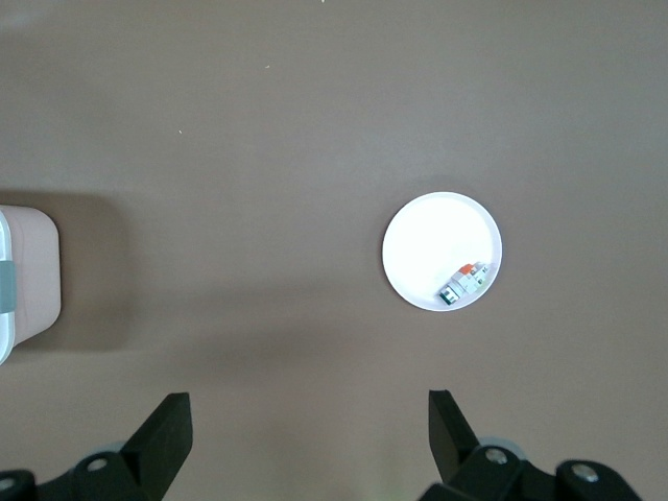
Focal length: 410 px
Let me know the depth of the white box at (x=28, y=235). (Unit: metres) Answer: Somewhere near 0.552 m.
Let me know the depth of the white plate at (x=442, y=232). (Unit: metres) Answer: Somewhere near 0.630 m.
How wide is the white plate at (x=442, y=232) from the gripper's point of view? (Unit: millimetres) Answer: It measures about 185 mm.
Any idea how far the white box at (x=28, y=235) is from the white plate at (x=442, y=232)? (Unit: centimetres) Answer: Best guess: 59.5 cm.
